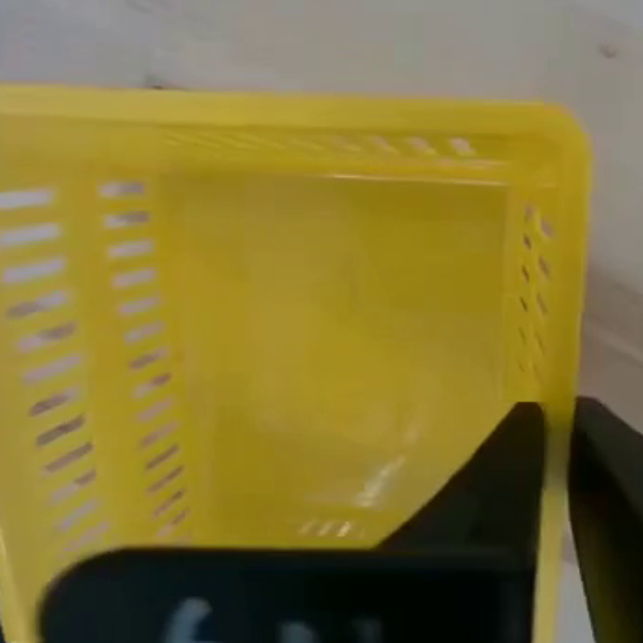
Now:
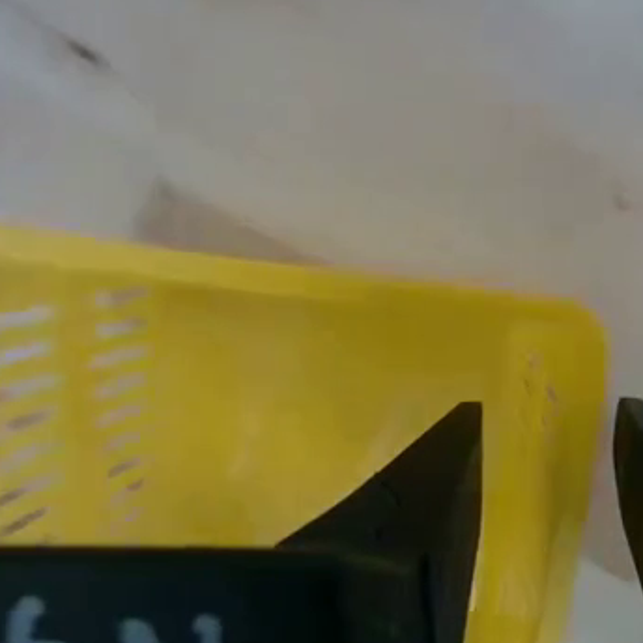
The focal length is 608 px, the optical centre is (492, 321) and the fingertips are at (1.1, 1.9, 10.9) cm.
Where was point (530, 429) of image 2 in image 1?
[530, 286]
